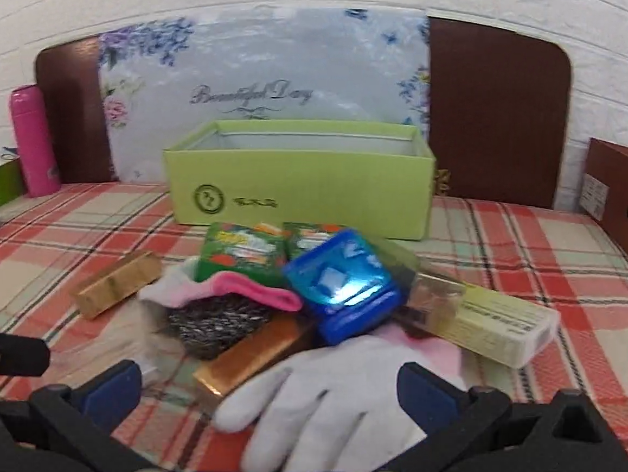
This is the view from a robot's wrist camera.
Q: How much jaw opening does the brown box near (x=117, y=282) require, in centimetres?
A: ~3.1cm.
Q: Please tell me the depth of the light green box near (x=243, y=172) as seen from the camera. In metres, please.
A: ~0.404m.
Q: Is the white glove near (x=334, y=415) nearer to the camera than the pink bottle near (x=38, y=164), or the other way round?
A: The white glove.
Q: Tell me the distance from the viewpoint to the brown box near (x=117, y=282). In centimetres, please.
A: ~32.4cm.
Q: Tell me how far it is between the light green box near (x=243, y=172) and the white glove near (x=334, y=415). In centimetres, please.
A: ~28.2cm.
